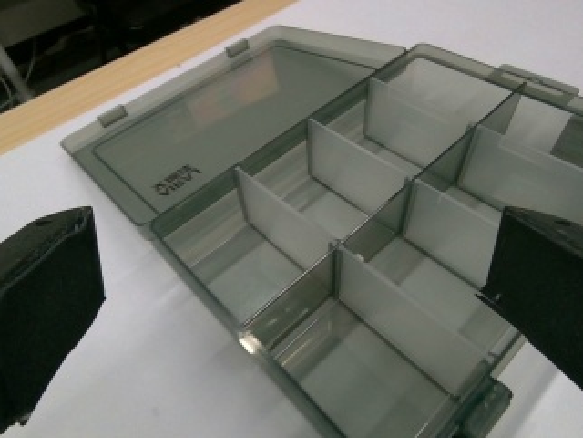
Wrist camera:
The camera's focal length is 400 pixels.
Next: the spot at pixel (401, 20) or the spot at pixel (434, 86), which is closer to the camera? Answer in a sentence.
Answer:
It's the spot at pixel (434, 86).
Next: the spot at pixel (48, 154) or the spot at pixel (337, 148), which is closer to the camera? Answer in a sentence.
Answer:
It's the spot at pixel (337, 148).
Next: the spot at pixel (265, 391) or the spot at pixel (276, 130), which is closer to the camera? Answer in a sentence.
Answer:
It's the spot at pixel (265, 391).
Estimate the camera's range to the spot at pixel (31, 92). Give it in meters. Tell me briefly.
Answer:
1.500 m or so.
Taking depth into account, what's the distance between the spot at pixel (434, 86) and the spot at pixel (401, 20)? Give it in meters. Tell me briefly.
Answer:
approx 0.139 m
